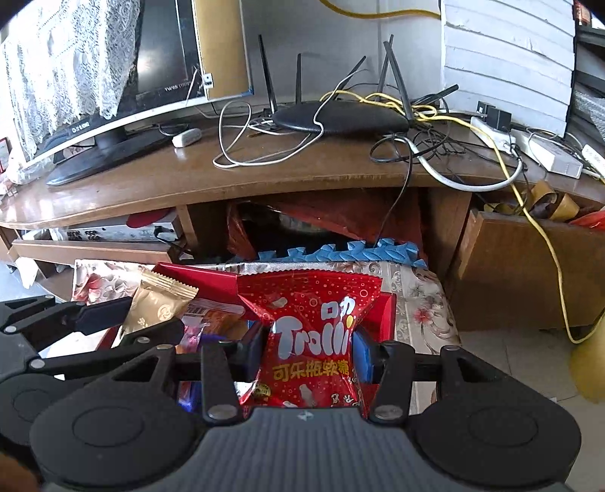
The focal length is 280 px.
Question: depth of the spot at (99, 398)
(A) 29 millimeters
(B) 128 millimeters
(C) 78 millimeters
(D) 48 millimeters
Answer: (D)

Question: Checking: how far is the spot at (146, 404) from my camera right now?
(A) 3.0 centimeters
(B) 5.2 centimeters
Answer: (B)

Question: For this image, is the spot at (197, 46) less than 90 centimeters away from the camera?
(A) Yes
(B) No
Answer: (A)

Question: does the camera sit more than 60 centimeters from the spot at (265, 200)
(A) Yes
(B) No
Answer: (B)

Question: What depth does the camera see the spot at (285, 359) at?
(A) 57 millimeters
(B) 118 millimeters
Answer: (B)

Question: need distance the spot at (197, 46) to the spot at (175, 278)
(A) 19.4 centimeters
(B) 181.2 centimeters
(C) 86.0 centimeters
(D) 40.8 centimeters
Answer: (D)

